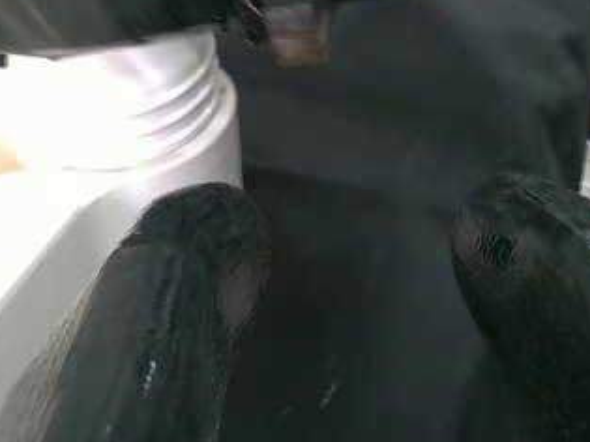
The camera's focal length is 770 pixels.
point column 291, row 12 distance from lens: 0.110 m
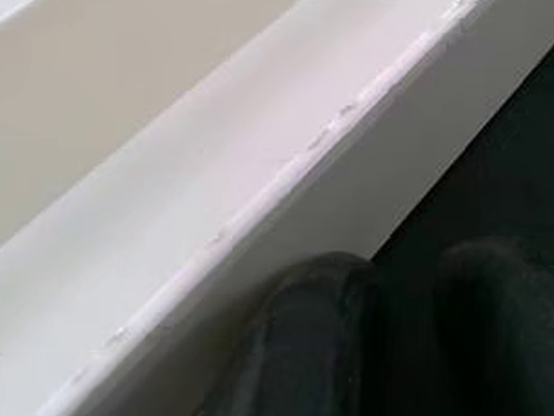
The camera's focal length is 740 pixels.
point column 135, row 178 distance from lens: 0.144 m
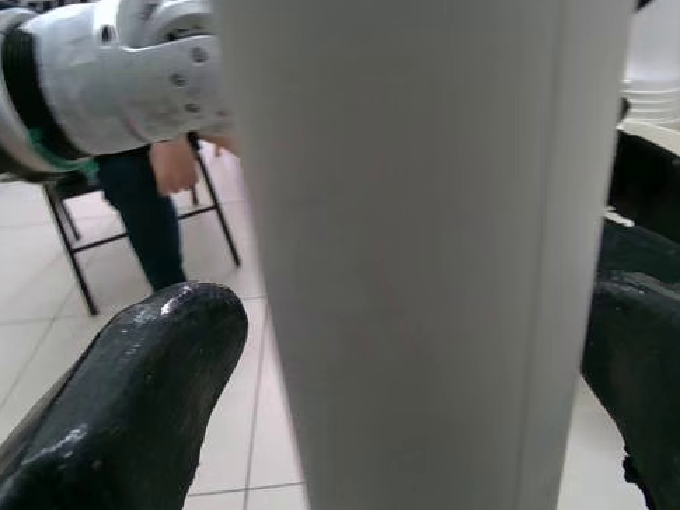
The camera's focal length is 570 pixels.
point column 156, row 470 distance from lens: 0.069 m
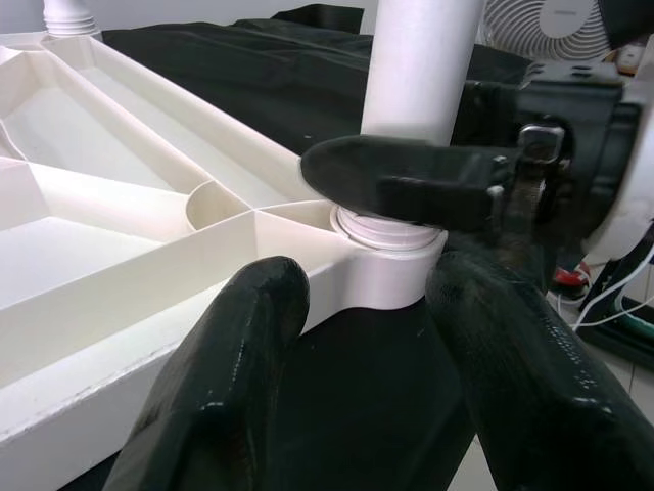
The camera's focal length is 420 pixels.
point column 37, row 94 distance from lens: 0.360 m
